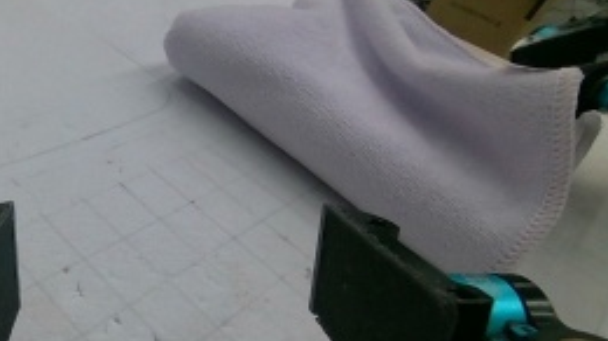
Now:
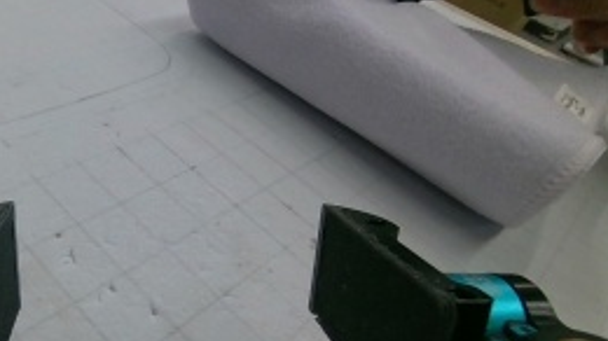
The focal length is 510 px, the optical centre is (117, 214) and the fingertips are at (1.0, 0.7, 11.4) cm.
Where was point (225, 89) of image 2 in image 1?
[222, 124]
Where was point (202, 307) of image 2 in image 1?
[202, 336]
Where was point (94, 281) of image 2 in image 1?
[101, 314]
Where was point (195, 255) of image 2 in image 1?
[195, 287]
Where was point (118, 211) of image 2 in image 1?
[121, 246]
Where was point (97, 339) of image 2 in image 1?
out of view
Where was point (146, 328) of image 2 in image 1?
out of view
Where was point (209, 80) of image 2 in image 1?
[206, 116]
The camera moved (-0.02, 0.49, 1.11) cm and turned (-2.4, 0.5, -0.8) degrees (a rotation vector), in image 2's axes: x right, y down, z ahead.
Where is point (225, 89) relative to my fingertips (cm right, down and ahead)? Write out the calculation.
Match in image 1: (222, 124)
Lens distortion: small
Without the rotation = (222, 124) rotated by (2.4, -0.5, 0.8) degrees = (220, 103)
Disparity in y = 103 - 89 = 14 px
Pixels from centre = 103 - 214 = -111 px
Depth = (focal length · move down - pixels from centre · move ahead) / disparity = (510 · 0.49 - (-111) · 1.11) / 14 = (249.9 - (-123.21)) / 14 = 373.11 / 14 = 26.7 cm
Right of the camera = (x - centre x) · depth / focal length = (225 - 117) · 26.7 / 510 = 5.7 cm
Down from the camera = (y - centre y) · depth / focal length = (89 - 214) · 26.7 / 510 = -6.5 cm
From the fingertips = (right, down, depth) - fingertips = (5.7, -6.5, 26.7) - (1.0, 0.7, 11.4) = (4.7, -7.2, 15.3) cm
Between the fingers? no
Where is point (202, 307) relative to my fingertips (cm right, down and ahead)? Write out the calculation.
Match in image 1: (202, 336)
Lens distortion: small
Without the rotation = (202, 336) rotated by (2.4, -0.5, 0.8) degrees = (195, 315)
Disparity in y = 315 - 307 = 8 px, too small to triangulate
Estimated depth ≈ 15.8 cm
Right of the camera = (x - centre x) · depth / focal length = (202 - 117) · 15.8 / 510 = 2.6 cm
Down from the camera = (y - centre y) · depth / focal length = (307 - 214) · 15.8 / 510 = 2.9 cm
From the fingertips = (right, down, depth) - fingertips = (2.6, 2.9, 15.8) - (1.0, 0.7, 11.4) = (1.6, 2.2, 4.4) cm
Between the fingers? no
